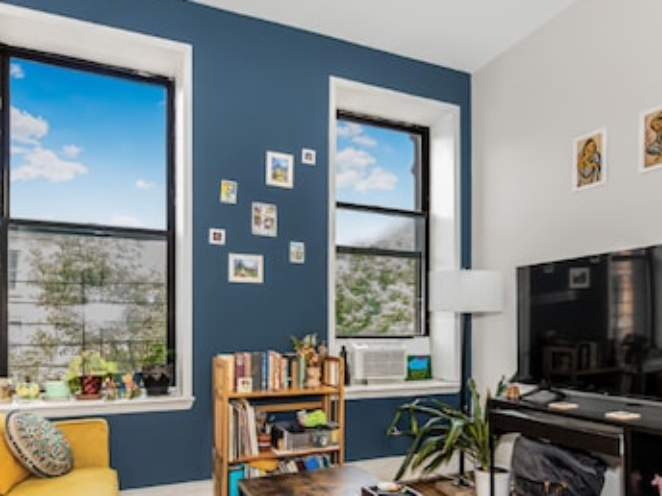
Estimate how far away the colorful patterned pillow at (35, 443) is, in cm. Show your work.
Endpoints: (9, 411), (66, 474)
Real size ≈ 37.1 cm
Size in the image = √((66 - 9)² + (474 - 411)²) = 85 px
Focal length ≈ 540 px
Distance = focal length × real size / size in the image = 540 × 37.1 / 85 = 235.7 cm
